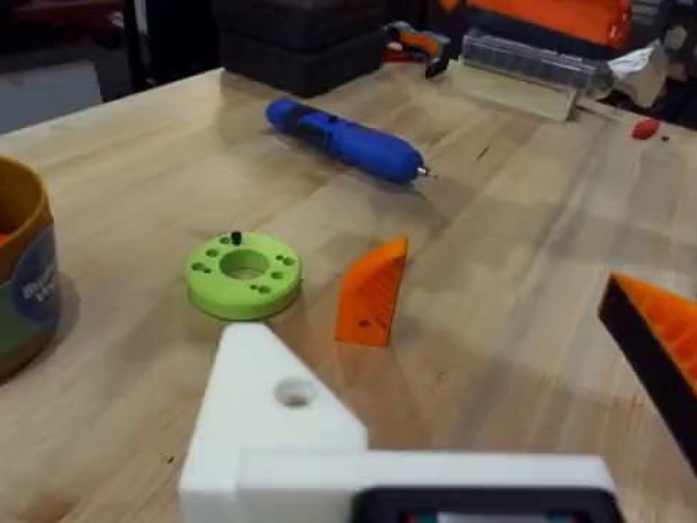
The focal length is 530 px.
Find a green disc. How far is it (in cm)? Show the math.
Location: (243, 268)
Endpoints: (186, 276), (299, 276)
Apparent size = 299 − 186 = 113 px
Actual size ≈ 8.4 cm
Depth = focal length × actual size ÷ apparent size = 530 × 8.4 ÷ 113 = 39.4 cm
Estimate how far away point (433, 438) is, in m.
0.333
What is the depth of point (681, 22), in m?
1.480
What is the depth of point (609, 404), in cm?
37.3
